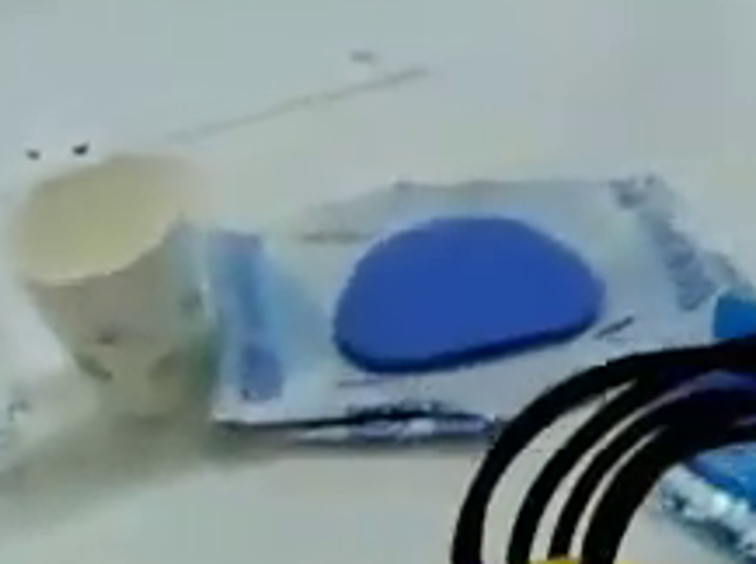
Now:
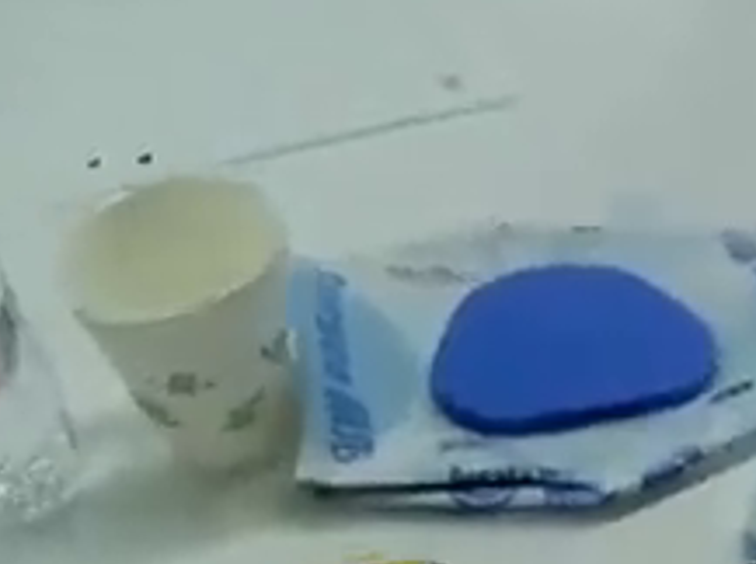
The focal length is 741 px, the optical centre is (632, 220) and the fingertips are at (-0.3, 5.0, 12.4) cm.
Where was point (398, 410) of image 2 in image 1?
[304, 356]
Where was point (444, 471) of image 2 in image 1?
[342, 408]
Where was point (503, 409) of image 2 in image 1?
[398, 350]
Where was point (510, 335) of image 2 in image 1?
[407, 284]
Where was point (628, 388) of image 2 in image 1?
[516, 327]
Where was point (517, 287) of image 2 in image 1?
[415, 240]
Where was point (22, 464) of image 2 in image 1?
out of view
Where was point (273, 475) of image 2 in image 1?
[194, 419]
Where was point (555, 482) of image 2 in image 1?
[445, 413]
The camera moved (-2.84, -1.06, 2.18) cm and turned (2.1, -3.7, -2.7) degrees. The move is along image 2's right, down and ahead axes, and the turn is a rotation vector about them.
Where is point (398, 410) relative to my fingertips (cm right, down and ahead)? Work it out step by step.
In image 1: (304, 356)
Lens distortion: too large to triangulate
Depth by eye ≈ 24.0 cm
Right of the camera ≈ -8.0 cm
Down from the camera ≈ 6.5 cm
Offset = (right, down, depth) - fingertips = (-8.0, 6.5, 24.0) - (-0.3, 5.0, 12.4) = (-7.7, 1.5, 11.6) cm
Between the fingers? no
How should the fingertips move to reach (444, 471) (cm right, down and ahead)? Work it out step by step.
In image 1: (342, 408)
Lens distortion: too large to triangulate
Depth by eye ≈ 22.4 cm
Right of the camera ≈ -6.1 cm
Down from the camera ≈ 8.1 cm
Offset = (right, down, depth) - fingertips = (-6.1, 8.1, 22.4) - (-0.3, 5.0, 12.4) = (-5.8, 3.1, 10.0) cm
Between the fingers? no
